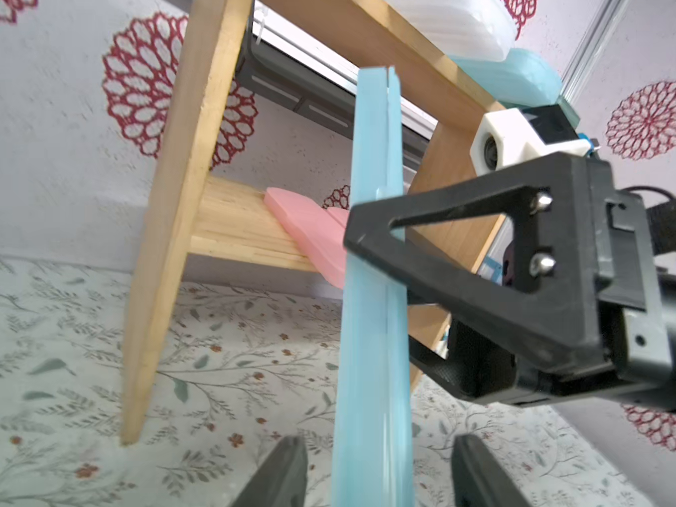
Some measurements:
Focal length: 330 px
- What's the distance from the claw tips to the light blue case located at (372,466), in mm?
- 7 mm
